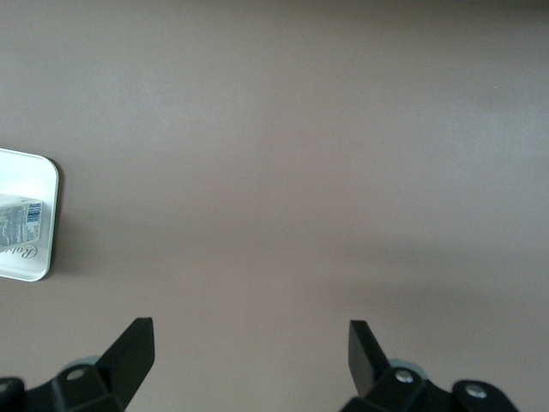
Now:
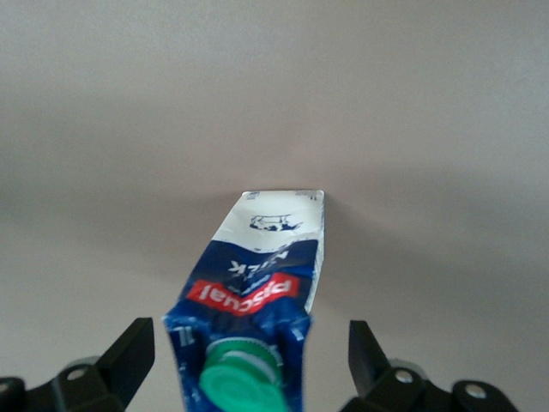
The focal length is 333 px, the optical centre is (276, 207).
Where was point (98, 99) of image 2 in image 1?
[156, 173]
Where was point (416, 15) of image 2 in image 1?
[316, 120]
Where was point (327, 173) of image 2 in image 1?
[285, 200]
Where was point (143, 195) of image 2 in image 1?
[183, 224]
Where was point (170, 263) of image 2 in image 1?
[199, 265]
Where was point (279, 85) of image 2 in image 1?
[255, 157]
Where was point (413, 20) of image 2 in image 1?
[316, 122]
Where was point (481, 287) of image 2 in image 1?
[379, 252]
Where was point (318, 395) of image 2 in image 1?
[300, 344]
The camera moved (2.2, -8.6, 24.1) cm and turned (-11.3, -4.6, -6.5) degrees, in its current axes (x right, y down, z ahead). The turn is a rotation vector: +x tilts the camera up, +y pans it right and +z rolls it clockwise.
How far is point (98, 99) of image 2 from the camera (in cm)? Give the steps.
Same point in image 1: (156, 173)
Lens distortion: small
Without the rotation = (156, 173) rotated by (11.3, 4.6, 6.5) degrees = (189, 94)
Disparity in x = 189 - 98 = 91 px
Pixels from centre = 189 - 276 = -87 px
Depth = (focal length * move right - pixels from centre * move ahead) / disparity = (333 * 2.2 - (-87) * 24.1) / 91 = (732.6 - (-2096.7)) / 91 = 2829.3 / 91 = 31.1 cm
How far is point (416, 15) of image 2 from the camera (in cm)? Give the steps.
Same point in image 1: (316, 120)
Lens distortion: small
Without the rotation = (316, 120) rotated by (11.3, 4.6, 6.5) degrees = (362, 51)
Disparity in x = 362 - 416 = -54 px
Pixels from centre = 362 - 276 = 86 px
Depth = (focal length * move right - pixels from centre * move ahead) / disparity = (333 * 2.2 - 86 * 24.1) / (-54) = (732.6 - 2072.6) / (-54) = -1340 / (-54) = 24.8 cm
